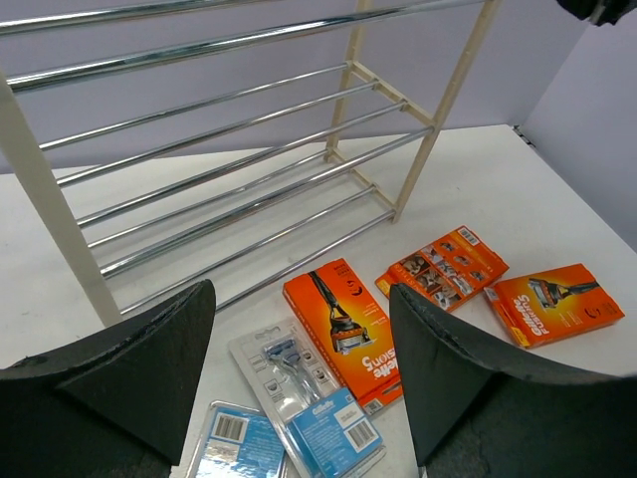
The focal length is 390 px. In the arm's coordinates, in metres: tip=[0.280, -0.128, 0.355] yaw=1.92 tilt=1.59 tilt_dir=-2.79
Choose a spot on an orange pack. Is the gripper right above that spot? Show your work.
Orange pack: pixel (348, 324)
Going straight down, the gripper lands at: (262, 464)
Offset right in the picture ≈ 0.093 m
Offset up in the picture ≈ 0.163 m
Picture right, in the arm's axes = (cos(yaw), sin(yaw)) = (cos(1.92), sin(1.92)) = (-0.342, 0.940)
Picture up, in the arm's axes = (-sin(yaw), cos(yaw)) = (-0.940, -0.342)
Move = offset right × picture right + offset up × picture up = 0.093 × (-0.342, 0.940) + 0.163 × (-0.940, -0.342) = (-0.185, 0.032) m
Goal = tip + move = (0.280, -0.128) + (-0.185, 0.032) = (0.095, -0.096) m
Distance to move = √((-0.185)² + 0.032²) = 0.188 m
Lined up (within 0.02 m)? 0.188 ≥ 0.02, so no
